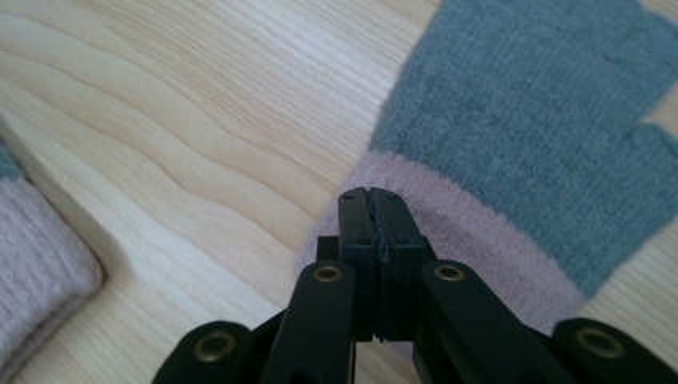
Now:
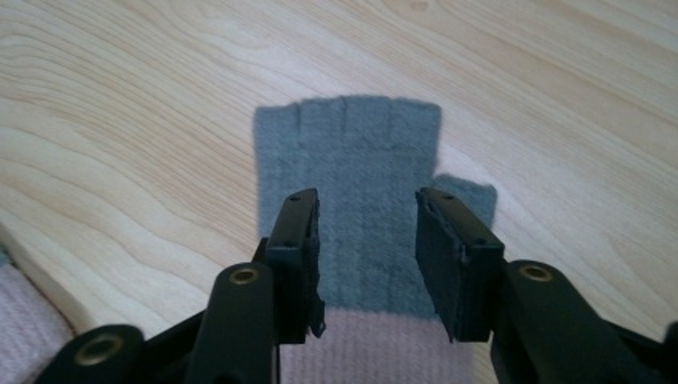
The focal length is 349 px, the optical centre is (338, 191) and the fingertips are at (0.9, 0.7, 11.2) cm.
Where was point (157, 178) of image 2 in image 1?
[207, 88]
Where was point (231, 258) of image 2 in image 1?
[299, 189]
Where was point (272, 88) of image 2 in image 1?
out of view
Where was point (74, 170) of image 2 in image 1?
[103, 73]
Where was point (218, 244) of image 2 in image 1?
[283, 171]
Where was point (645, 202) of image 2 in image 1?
out of view
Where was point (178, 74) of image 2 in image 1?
out of view
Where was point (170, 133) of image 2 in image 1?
[223, 34]
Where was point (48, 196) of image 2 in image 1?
[71, 102]
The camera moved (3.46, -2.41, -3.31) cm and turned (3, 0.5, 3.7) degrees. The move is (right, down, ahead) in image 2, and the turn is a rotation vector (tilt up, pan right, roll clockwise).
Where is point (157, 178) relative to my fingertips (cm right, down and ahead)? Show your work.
Match in image 1: (207, 88)
Lens distortion: small
Corrected for the turn = (207, 88) rotated by (-3, -0.5, -3.7) degrees = (200, 116)
Disparity in y = 116 − 178 = -62 px
Pixels from centre = 116 − 191 = -75 px
Depth = (focal length × move down − pixels from centre × move ahead) / disparity = (349 × (-2.41) − (-75) × (-3.31)) / (-62) = (-841.09 − 248.25) / (-62) = -1089.34 / (-62) = 17.6 cm
Right of the camera = (x − centre x) × depth / focal length = (157 − 338) × 17.6 / 349 = -9.1 cm
Down from the camera = (y − centre y) × depth / focal length = (178 − 191) × 17.6 / 349 = -0.7 cm
From the fingertips = (right, down, depth) − fingertips = (-9.1, -0.7, 17.6) − (0.9, 0.7, 11.2) = (-10.0, -1.4, 6.4) cm
Between the fingers? no
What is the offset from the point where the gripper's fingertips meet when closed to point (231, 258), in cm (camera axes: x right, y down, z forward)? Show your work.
Match in image 1: (299, 189)
Lens distortion: small
Corrected for the turn = (299, 189) rotated by (-3, -0.5, -3.7) degrees = (296, 210)
Disparity in x = 296 − 231 = 65 px
Pixels from centre = 296 − 338 = -42 px
Depth = (focal length × move right − pixels from centre × move ahead) / disparity = (349 × 3.46 − (-42) × (-3.31)) / 65 = (1207.54 − 139.02) / 65 = 1068.52 / 65 = 16.4 cm
Right of the camera = (x − centre x) × depth / focal length = (231 − 338) × 16.4 / 349 = -5.0 cm
Down from the camera = (y − centre y) × depth / focal length = (258 − 191) × 16.4 / 349 = 3.1 cm
From the fingertips = (right, down, depth) − fingertips = (-5.0, 3.1, 16.4) − (0.9, 0.7, 11.2) = (-5.9, 2.4, 5.2) cm
Between the fingers? no
